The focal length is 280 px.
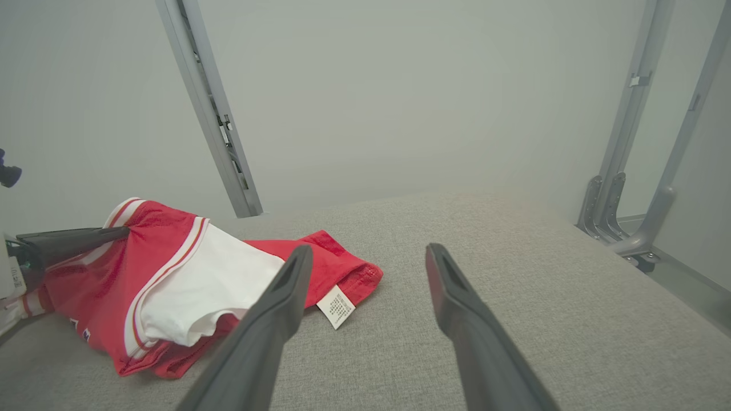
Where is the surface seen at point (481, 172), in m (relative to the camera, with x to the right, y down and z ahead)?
(0.312, -0.151, 0.755)

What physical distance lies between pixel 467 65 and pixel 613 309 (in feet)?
1.93

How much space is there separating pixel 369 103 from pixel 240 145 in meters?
0.33

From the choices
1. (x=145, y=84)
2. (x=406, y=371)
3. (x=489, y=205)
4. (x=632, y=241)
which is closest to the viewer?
(x=406, y=371)

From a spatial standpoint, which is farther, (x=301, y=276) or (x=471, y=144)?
(x=471, y=144)

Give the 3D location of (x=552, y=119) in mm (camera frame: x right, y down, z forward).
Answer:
(465, -273, 690)

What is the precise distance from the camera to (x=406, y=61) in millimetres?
619

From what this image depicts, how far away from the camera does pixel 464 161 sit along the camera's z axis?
29.10 inches

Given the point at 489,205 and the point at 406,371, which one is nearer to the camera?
the point at 406,371

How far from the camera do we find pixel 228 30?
572mm

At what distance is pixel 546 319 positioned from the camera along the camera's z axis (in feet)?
0.75

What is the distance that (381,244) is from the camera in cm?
34.7

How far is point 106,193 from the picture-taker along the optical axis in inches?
27.65

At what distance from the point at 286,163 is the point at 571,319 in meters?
0.66

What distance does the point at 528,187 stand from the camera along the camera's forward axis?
2.554ft

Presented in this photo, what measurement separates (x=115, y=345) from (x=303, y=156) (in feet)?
1.90

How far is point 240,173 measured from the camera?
73.1 centimetres

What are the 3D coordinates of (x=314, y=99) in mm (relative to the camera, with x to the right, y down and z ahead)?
(-116, -298, 649)

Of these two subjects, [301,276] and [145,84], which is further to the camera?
[145,84]

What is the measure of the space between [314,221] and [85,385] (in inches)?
11.61

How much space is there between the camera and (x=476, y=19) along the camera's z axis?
584 millimetres

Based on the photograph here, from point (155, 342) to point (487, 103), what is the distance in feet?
2.46

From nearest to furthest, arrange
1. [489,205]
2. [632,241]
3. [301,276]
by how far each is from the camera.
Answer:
[301,276], [489,205], [632,241]
